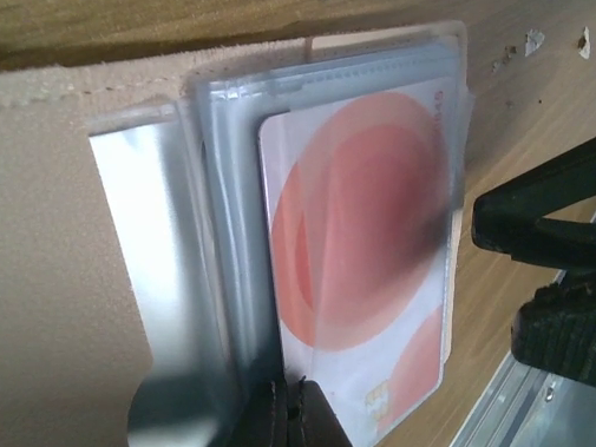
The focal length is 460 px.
How far does the camera sit from the spot at column 277, row 45?
It's about 82 millimetres away.

What is the depth separation between the spot at column 53, row 227 and the spot at column 351, row 297, the farther of the two?
Depth difference is 41 millimetres.

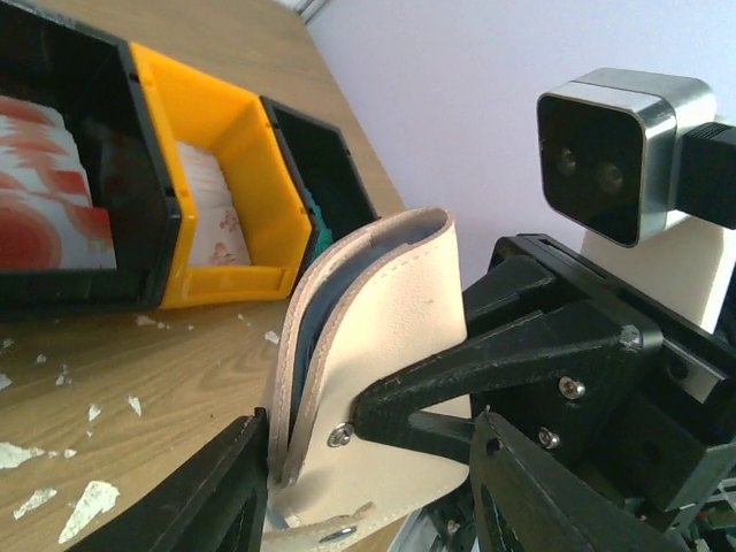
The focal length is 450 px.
How far does the camera sit from the spot at column 542, row 45?
It's about 660 millimetres away.

What is the depth separation between the spot at column 656, row 109 and the spot at column 443, row 459, the farther of the two?
Depth difference is 38 millimetres.

